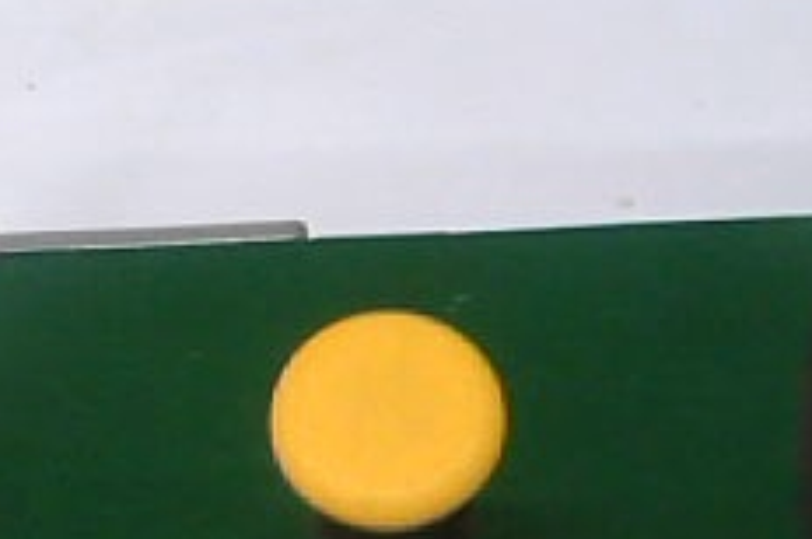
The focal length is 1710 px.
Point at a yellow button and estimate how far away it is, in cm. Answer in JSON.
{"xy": [390, 421], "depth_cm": 29.0}
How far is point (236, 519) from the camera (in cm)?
34.8
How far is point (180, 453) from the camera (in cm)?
35.8
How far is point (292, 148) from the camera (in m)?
0.50
